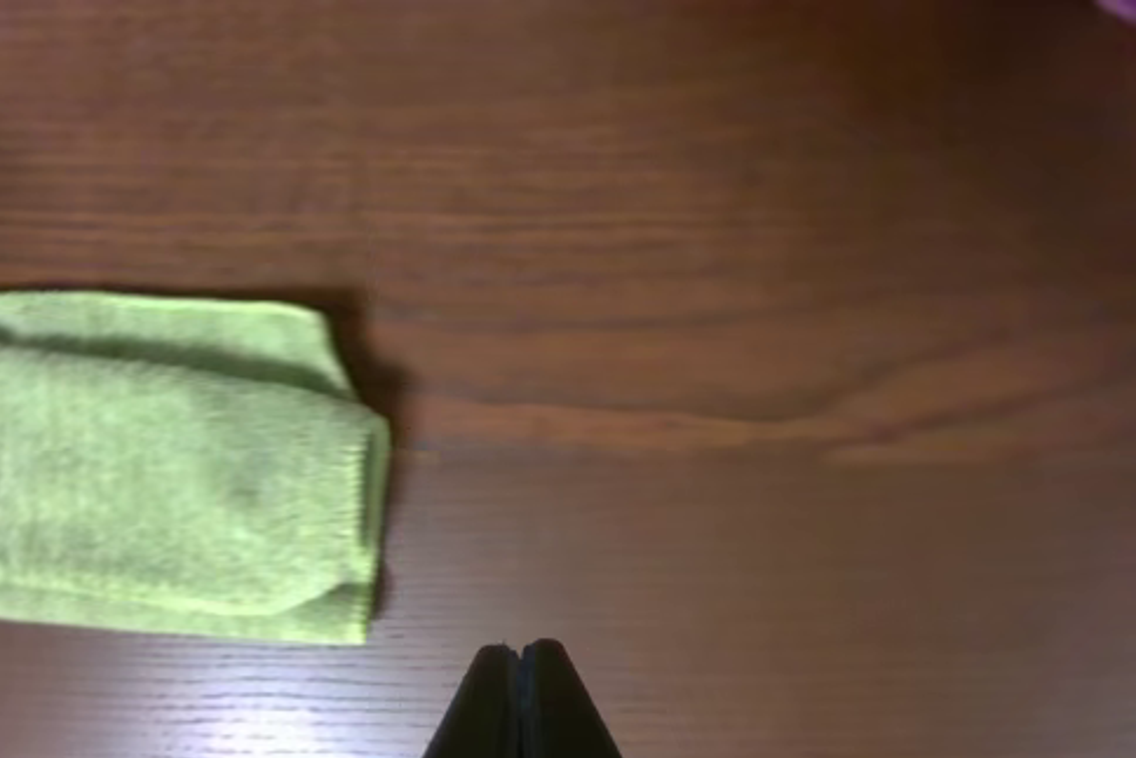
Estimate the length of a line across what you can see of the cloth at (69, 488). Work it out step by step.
Real span ≈ 12.2 cm
Opposite edges: (62, 623), (80, 295)
Span in the image = √((80 − 62)² + (623 − 295)²) = 328 px
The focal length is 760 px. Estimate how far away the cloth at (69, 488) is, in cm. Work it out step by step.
Depth = focal length × real span / span in the image = 760 × 12.2 / 328 = 28.3 cm
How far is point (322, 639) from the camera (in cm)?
27.8
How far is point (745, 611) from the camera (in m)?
0.274
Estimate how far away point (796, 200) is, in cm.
26.8
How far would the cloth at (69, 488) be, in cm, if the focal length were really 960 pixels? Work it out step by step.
Depth = focal length × real span / span in the image = 960 × 12.2 / 328 = 35.7 cm
